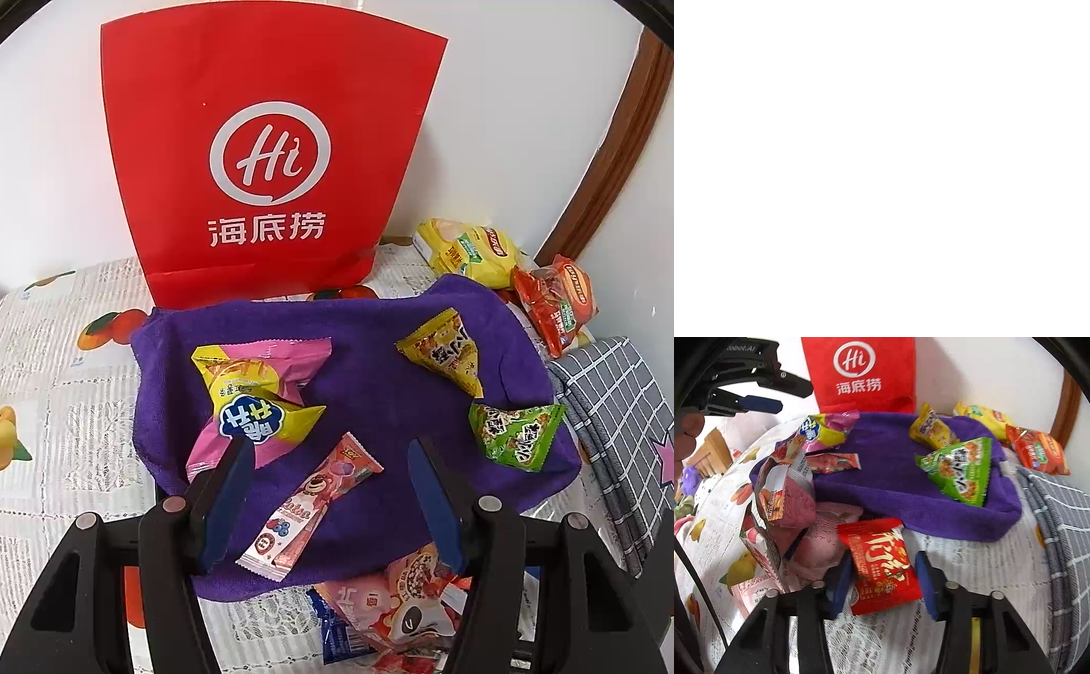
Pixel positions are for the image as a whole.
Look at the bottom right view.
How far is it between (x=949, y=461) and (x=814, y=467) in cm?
15.5

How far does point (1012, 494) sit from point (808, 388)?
21.1cm

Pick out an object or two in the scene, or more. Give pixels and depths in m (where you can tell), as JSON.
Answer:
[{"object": "grey checked cushion", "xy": [1058, 523]}, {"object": "flat red snack packet", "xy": [882, 568], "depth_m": 0.106}]

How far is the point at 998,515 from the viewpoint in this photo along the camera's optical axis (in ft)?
0.35

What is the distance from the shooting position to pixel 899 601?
0.10 m

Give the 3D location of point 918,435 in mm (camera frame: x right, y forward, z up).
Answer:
(51, 218, 117)

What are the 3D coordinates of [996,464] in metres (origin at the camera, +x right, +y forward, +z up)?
(0.122, 0.140, 0.054)

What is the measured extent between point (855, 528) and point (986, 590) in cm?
12.2

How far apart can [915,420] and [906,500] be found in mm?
170

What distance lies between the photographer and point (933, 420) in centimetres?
18.7

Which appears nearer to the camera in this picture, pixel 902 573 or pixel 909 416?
pixel 902 573

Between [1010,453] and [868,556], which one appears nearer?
[868,556]

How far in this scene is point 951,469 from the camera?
14.0 centimetres

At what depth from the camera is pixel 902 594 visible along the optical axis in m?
0.10

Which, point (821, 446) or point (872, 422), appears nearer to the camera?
point (821, 446)

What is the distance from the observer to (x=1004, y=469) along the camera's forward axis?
0.651ft

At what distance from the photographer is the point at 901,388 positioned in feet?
0.78

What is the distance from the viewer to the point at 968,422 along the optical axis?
220 mm
